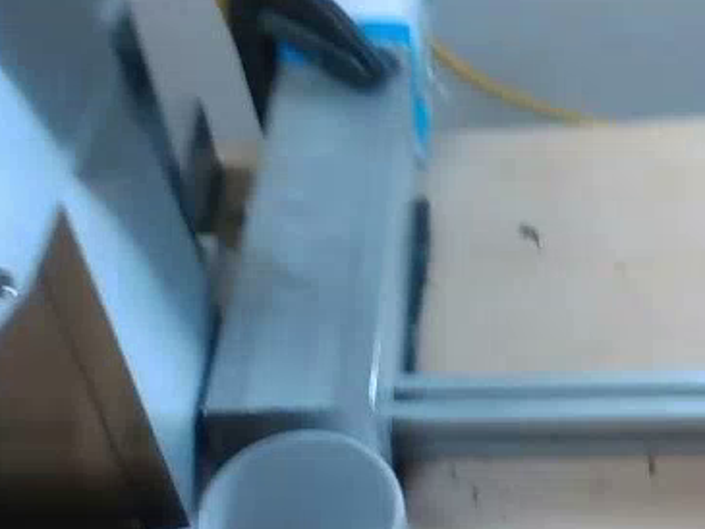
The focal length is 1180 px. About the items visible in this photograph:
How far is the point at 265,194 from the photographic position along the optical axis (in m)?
0.63

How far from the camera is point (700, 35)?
125.2cm

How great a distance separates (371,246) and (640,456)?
0.17 meters

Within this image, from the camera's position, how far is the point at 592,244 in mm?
682

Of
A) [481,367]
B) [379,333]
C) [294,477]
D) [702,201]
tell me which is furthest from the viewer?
[702,201]

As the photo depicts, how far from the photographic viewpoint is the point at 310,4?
70.0cm

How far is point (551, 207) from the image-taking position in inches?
28.02

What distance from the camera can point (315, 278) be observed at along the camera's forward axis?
22.59 inches

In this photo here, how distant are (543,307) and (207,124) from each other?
252mm

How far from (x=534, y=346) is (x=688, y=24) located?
2.384ft

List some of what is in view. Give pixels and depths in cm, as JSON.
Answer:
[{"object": "black clamp", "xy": [308, 18], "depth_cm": 70.6}, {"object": "rail", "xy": [317, 246], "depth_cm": 59.1}]

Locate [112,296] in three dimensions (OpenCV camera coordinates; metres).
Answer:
(-0.089, 0.012, 0.443)

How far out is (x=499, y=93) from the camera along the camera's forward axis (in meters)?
1.32

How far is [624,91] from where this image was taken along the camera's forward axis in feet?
4.29

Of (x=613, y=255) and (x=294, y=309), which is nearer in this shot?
(x=294, y=309)

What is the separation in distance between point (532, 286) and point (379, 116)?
128 millimetres

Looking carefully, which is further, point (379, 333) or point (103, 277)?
point (379, 333)

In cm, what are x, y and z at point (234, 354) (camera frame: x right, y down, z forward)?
(-5.4, 4.1, 54.0)
